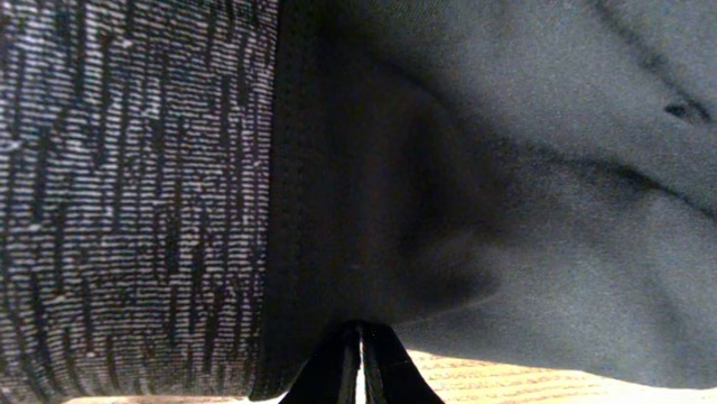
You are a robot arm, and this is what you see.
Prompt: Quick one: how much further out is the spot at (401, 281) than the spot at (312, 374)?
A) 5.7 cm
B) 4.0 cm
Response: B

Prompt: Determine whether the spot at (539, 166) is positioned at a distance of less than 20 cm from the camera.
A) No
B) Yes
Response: B

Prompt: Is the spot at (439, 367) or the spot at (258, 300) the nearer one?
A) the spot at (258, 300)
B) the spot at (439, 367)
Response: A

